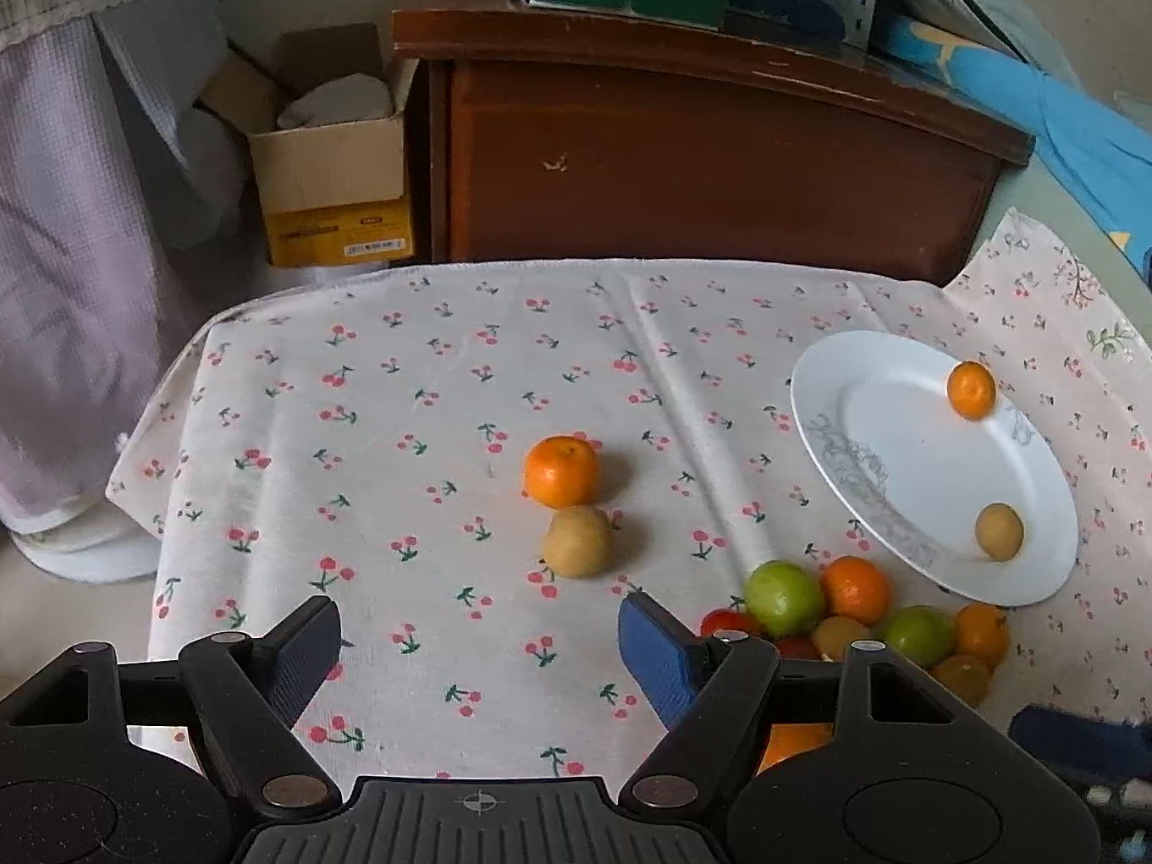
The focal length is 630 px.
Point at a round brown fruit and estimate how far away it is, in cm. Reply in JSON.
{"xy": [830, 639], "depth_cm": 20.2}
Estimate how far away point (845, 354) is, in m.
0.338
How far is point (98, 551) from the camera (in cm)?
56.4
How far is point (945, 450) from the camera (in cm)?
29.5
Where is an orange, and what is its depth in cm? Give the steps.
Pixel: (563, 463)
Endpoints: (523, 472), (599, 472)
Span in the image = 599 − 523 = 76 px
Actual span ≈ 3.2 cm
Distance from the camera = focal length × actual span / span in the image = 630 × 3.2 / 76 = 26.5 cm
